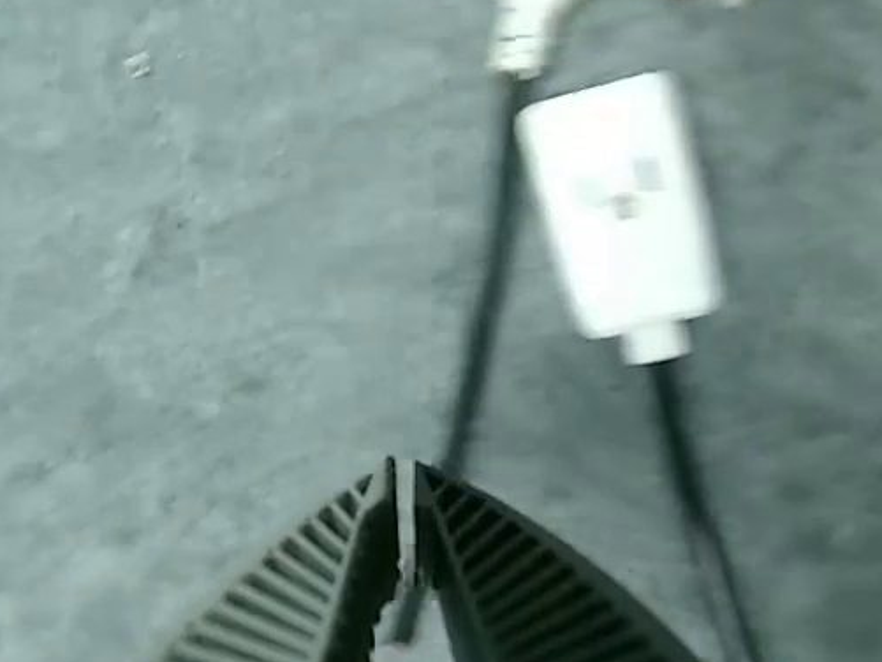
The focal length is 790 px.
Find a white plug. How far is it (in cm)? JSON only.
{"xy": [615, 171], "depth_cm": 15.7}
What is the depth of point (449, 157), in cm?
18.5
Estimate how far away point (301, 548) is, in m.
0.104
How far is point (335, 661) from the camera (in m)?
0.087
